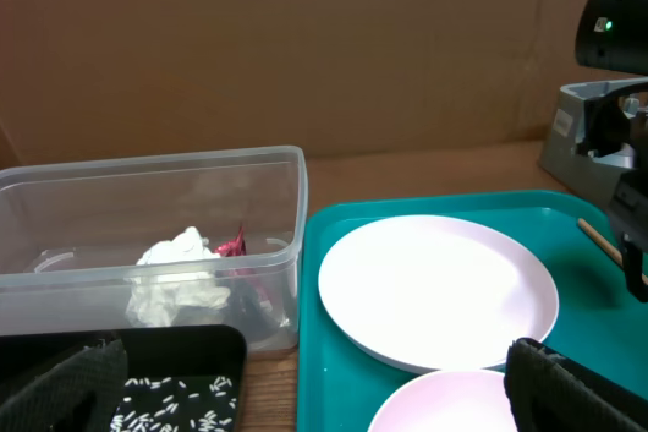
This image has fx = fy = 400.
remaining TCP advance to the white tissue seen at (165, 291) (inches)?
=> Something like 5.3 in.
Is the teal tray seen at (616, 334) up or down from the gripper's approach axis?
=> For pointing at the teal tray seen at (616, 334), the required vertical shift in the gripper frame is down.
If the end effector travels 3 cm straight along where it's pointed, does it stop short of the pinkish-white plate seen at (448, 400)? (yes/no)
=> yes
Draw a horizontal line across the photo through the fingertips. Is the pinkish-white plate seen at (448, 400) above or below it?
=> In the photo, the pinkish-white plate seen at (448, 400) is below the fingertips.
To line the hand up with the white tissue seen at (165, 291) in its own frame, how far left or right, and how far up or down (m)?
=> Shift 0.096 m to the left and 0.084 m down.
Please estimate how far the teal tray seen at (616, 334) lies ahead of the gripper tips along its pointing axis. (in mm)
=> 150 mm.
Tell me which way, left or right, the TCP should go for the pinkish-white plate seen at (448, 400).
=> The pinkish-white plate seen at (448, 400)? right.
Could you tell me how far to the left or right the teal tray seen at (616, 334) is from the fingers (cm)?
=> About 22.1 cm to the right.
